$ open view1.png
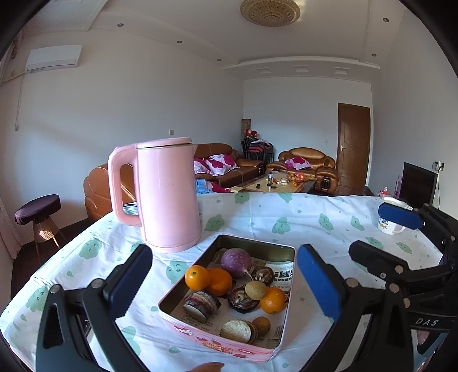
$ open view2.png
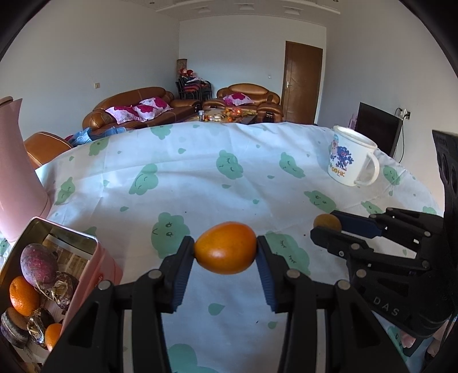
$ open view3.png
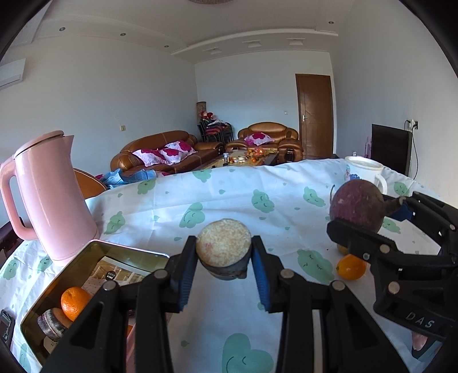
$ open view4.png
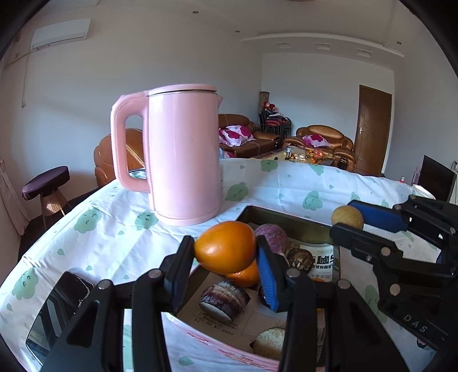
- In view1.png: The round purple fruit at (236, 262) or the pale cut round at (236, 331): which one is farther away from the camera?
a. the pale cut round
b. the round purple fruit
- b. the round purple fruit
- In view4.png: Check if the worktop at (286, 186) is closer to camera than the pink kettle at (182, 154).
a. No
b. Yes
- a. No
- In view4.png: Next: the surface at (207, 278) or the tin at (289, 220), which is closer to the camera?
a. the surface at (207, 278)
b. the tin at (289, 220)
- a. the surface at (207, 278)
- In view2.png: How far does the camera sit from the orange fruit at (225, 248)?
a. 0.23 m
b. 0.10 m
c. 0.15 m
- b. 0.10 m
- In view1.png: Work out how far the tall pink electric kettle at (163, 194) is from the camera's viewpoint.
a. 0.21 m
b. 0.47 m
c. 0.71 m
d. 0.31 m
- d. 0.31 m
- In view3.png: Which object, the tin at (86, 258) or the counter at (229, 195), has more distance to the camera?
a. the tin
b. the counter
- b. the counter
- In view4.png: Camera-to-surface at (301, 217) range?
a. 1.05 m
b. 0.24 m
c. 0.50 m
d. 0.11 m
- b. 0.24 m
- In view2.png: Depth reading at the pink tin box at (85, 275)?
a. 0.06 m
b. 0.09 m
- b. 0.09 m
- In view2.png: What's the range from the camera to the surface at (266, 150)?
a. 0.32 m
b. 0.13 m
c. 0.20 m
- a. 0.32 m
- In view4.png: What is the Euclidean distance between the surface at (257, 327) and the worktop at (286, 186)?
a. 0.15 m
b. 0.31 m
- b. 0.31 m
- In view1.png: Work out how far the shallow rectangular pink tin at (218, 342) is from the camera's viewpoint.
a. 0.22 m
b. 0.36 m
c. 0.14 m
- c. 0.14 m
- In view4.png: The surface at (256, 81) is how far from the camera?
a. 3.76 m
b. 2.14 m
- a. 3.76 m
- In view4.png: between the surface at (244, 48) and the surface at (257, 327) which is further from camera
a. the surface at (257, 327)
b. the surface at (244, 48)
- b. the surface at (244, 48)
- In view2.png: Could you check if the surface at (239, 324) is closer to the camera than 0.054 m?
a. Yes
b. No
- b. No
